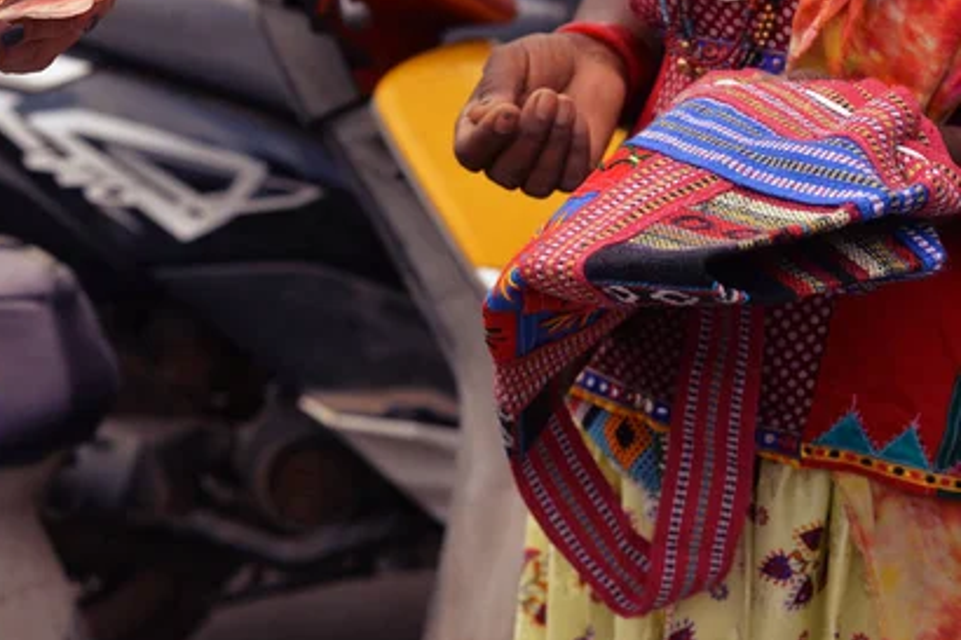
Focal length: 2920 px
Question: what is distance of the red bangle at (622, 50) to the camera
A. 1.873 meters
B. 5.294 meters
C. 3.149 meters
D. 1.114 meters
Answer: A.

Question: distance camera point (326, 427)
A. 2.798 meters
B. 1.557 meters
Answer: A.

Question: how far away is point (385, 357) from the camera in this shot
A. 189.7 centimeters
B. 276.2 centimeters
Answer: B.

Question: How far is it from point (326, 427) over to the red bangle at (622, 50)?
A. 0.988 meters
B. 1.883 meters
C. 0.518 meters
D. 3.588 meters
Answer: A.

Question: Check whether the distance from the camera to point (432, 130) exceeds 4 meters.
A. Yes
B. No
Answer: B.

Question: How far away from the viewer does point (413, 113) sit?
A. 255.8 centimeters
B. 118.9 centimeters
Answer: A.

